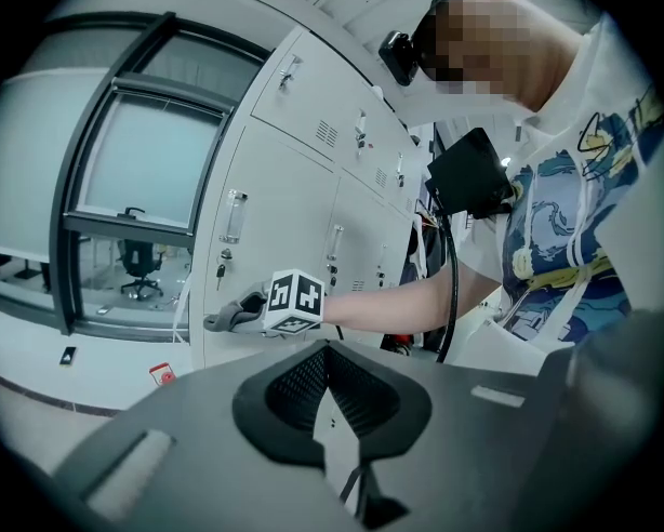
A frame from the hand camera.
1. Assess if the surface at (x=271, y=160) is at a larger distance from the camera than the surface at (x=337, y=140).
[1] Yes
[2] No
2
2. What's the z-distance of the surface at (x=419, y=205) from the camera?
[1] 56 inches
[2] 31 inches
1
3. For this image, is the surface at (x=240, y=280) less than 6 inches away from the camera?
[1] No
[2] Yes
1
